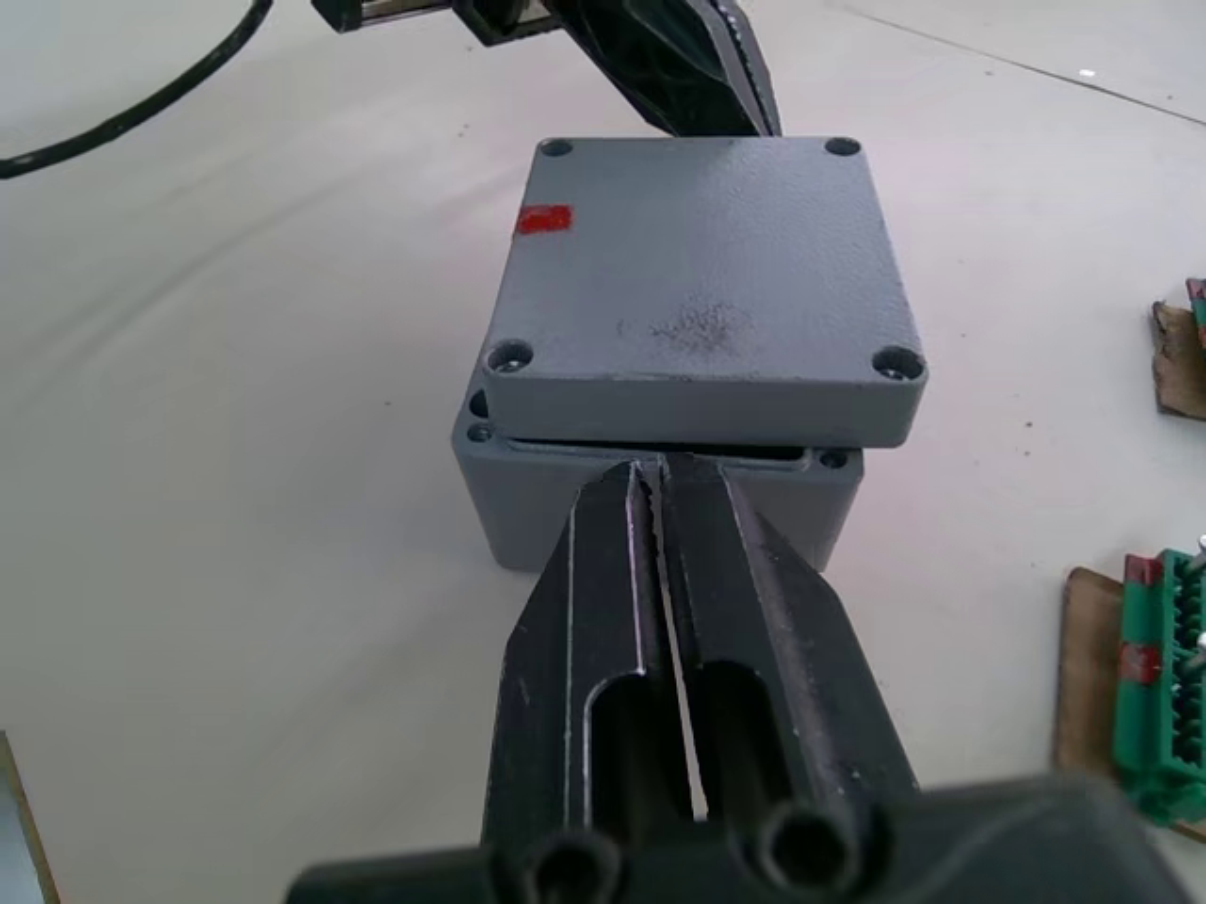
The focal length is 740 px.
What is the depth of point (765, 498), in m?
0.115
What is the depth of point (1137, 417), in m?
0.192
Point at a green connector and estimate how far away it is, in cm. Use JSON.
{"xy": [1157, 716], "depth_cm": 12.7}
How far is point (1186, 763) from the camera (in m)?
0.121
